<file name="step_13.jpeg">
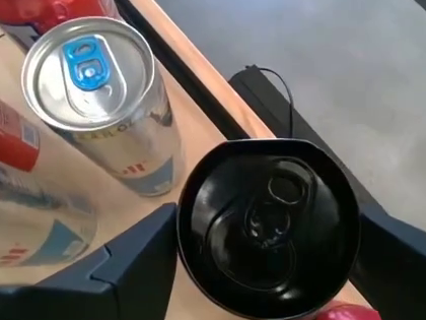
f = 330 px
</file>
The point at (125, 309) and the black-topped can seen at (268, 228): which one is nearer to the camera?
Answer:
Measured from the camera, the closer of the point at (125, 309) and the black-topped can seen at (268, 228) is the point at (125, 309).
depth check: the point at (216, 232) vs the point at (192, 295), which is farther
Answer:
Of the point at (216, 232) and the point at (192, 295), the one with the larger depth is the point at (192, 295).
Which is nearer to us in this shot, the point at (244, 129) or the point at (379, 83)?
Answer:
Of the two, the point at (244, 129) and the point at (379, 83), the one nearest the camera is the point at (244, 129).
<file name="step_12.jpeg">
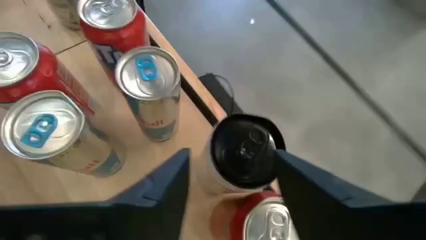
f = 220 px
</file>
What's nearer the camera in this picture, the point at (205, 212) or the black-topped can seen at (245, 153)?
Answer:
Checking the point at (205, 212) against the black-topped can seen at (245, 153), the one with less depth is the black-topped can seen at (245, 153).
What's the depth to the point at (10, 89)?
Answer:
Along the camera's viewing axis, the point at (10, 89) is 0.172 metres out.
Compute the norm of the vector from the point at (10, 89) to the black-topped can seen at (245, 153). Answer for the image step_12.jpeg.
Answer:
The black-topped can seen at (245, 153) lies at a distance from the point at (10, 89) of about 0.193 metres.
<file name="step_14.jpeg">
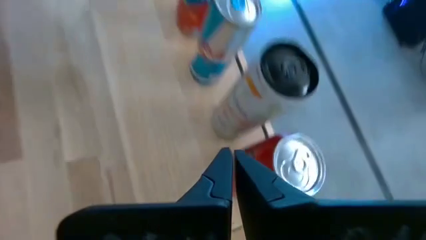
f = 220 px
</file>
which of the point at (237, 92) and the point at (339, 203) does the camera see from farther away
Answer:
Of the pair the point at (237, 92) and the point at (339, 203), the one farther out is the point at (237, 92).
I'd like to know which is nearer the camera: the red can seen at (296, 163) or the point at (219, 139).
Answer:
Comparing the red can seen at (296, 163) and the point at (219, 139), the smaller distance from the camera belongs to the red can seen at (296, 163).
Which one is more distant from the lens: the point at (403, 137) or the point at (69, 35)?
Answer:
When the point at (403, 137) and the point at (69, 35) are compared by camera distance, the farther is the point at (403, 137).
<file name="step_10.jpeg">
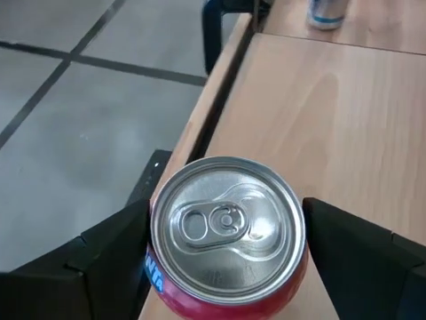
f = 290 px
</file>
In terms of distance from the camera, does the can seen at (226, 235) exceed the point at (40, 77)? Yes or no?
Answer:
no
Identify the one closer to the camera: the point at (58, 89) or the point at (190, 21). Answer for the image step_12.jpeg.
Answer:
The point at (58, 89) and the point at (190, 21) differ in depth, and the closer of them is the point at (58, 89).
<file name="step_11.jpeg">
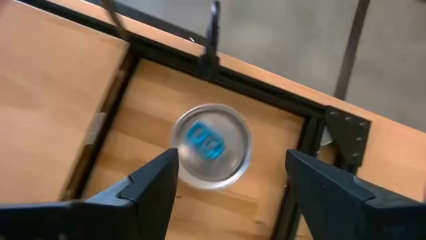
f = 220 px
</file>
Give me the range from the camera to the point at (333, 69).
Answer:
The picture puts the point at (333, 69) at a depth of 1.239 metres.
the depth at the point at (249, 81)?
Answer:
The z-distance from the camera to the point at (249, 81) is 0.271 metres.
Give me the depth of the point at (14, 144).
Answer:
From the viewpoint of this photo, the point at (14, 144) is 0.208 metres away.
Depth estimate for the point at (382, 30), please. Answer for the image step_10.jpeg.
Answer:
The depth at the point at (382, 30) is 0.404 metres.
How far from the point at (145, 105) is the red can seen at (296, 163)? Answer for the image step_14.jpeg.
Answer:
The straight-line distance between the red can seen at (296, 163) and the point at (145, 105) is 0.205 metres.
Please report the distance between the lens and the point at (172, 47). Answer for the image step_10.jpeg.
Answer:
The depth at the point at (172, 47) is 1.747 metres.
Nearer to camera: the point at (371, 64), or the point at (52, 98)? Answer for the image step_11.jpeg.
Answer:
In the comparison between the point at (371, 64) and the point at (52, 98), the closer to the camera is the point at (52, 98).
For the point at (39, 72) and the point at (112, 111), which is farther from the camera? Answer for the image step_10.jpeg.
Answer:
Checking the point at (39, 72) against the point at (112, 111), the farther from the camera turns out to be the point at (39, 72).
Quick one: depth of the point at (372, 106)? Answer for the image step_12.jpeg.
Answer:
The point at (372, 106) lies at roughly 1.496 metres from the camera.
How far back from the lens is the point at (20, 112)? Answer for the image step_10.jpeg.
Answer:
The point at (20, 112) has a depth from the camera of 1.548 metres.
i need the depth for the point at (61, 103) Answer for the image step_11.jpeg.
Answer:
The depth of the point at (61, 103) is 0.218 metres.
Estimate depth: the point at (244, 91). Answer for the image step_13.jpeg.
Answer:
In camera coordinates, the point at (244, 91) has a depth of 0.711 metres.
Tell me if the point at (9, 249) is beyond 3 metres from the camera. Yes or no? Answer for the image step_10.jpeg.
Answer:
no
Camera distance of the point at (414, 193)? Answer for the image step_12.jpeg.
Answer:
The picture puts the point at (414, 193) at a depth of 1.321 metres.
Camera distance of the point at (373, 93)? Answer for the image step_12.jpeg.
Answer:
Looking through the camera, the point at (373, 93) is about 1.535 metres away.
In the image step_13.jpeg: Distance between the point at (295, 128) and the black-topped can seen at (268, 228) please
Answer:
The direct distance between the point at (295, 128) and the black-topped can seen at (268, 228) works out to 0.626 metres.
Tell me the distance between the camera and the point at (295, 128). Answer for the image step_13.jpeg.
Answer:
The z-distance from the camera to the point at (295, 128) is 0.692 metres.
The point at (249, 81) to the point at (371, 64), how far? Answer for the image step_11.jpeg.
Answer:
The distance from the point at (249, 81) to the point at (371, 64) is 1.363 metres.
